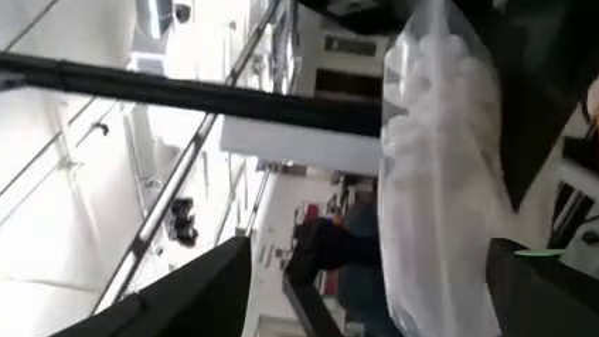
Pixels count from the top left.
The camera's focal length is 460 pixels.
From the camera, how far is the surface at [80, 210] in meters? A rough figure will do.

Approx. 3.6 m

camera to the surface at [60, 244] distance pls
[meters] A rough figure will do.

Approx. 3.4 m

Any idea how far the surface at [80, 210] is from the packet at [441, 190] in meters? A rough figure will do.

Approx. 3.9 m

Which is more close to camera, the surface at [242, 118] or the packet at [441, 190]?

The packet at [441, 190]

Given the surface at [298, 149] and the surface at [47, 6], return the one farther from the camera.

The surface at [298, 149]

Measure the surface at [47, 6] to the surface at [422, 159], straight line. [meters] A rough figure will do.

Approx. 3.4 m

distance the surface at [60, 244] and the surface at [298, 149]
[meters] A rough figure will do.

Approx. 2.2 m

